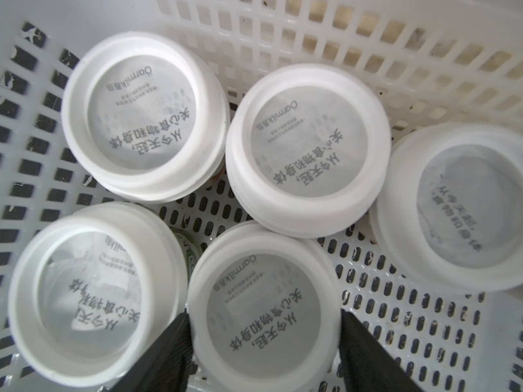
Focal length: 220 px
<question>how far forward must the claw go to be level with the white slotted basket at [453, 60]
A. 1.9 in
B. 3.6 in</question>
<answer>A.</answer>
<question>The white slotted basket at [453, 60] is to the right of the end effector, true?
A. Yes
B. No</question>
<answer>A.</answer>
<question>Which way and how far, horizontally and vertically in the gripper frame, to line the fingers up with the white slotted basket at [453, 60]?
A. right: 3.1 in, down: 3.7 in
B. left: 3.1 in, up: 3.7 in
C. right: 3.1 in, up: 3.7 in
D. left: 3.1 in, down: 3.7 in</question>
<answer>C.</answer>
